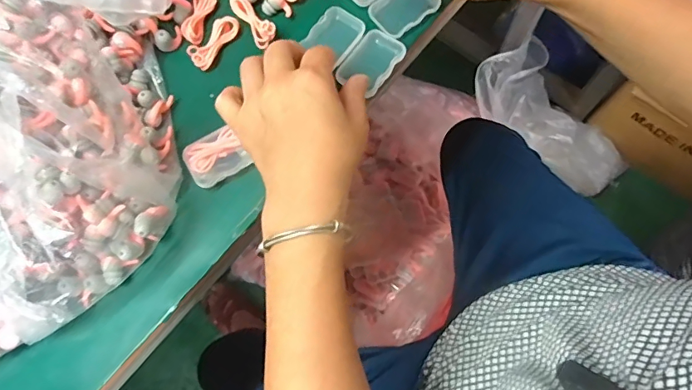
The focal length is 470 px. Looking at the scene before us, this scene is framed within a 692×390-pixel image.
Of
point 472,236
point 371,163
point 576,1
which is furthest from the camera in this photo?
point 371,163

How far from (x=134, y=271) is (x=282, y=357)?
5.62 inches

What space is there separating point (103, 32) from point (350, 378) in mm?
315

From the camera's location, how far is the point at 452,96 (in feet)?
3.21

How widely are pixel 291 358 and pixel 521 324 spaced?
0.20 meters

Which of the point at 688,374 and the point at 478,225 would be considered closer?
the point at 688,374

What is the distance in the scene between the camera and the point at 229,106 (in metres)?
0.32

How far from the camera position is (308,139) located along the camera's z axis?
0.927 ft

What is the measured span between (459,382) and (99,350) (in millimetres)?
261

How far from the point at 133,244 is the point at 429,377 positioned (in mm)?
259

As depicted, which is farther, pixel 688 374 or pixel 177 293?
pixel 177 293

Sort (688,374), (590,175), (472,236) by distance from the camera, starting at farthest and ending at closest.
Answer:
(590,175) > (472,236) > (688,374)

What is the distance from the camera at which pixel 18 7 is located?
0.33 metres

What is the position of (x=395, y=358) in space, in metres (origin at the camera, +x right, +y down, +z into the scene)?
(0.053, 0.177, 0.498)

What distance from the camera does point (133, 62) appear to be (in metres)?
0.37

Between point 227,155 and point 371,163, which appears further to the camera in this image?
point 371,163

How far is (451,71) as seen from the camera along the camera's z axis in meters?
1.08

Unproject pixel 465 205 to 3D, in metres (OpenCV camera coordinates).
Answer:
(0.143, 0.013, 0.553)

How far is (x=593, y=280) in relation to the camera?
38.0 cm

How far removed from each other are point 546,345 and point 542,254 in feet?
0.56

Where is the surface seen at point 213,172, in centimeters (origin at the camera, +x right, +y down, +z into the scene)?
(-9.7, -1.6, 34.5)

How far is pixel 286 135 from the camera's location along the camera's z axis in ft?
0.94

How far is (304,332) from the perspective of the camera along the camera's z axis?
0.26 meters
